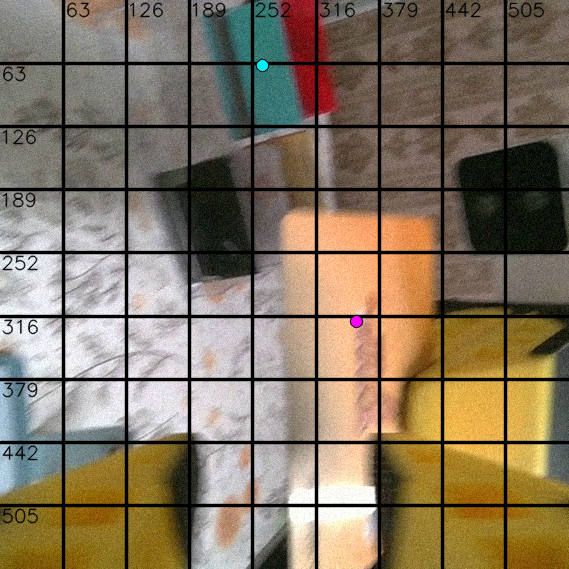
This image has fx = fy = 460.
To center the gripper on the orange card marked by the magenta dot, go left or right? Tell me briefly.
Right, no doubt.
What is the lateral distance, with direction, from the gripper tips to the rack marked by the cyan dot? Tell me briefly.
0.013 metres left, approximately.
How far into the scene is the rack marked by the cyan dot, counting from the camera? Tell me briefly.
Approximately 0.325 metres.
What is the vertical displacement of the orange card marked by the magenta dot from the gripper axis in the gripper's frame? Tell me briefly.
You need 0.020 metres up.
